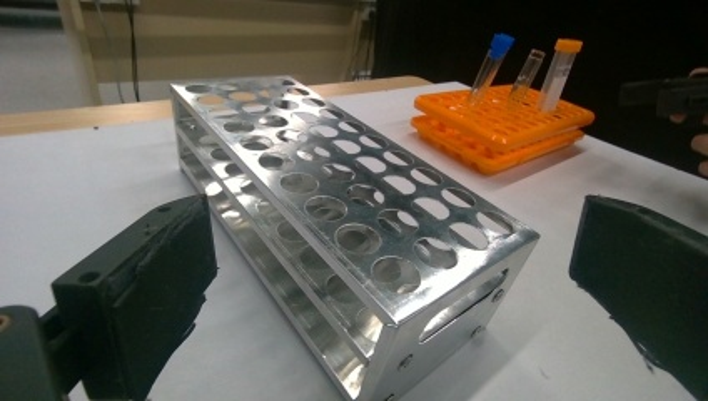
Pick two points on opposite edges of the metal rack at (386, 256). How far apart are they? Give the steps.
Real span ~ 12.1 cm
Edge pixels: (272, 295), (375, 132)
Span in the image = sqrt((375 - 272)**2 + (295 - 132)**2) = 193 px
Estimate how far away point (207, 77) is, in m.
1.532
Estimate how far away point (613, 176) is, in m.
0.441
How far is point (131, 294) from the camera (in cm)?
6.1
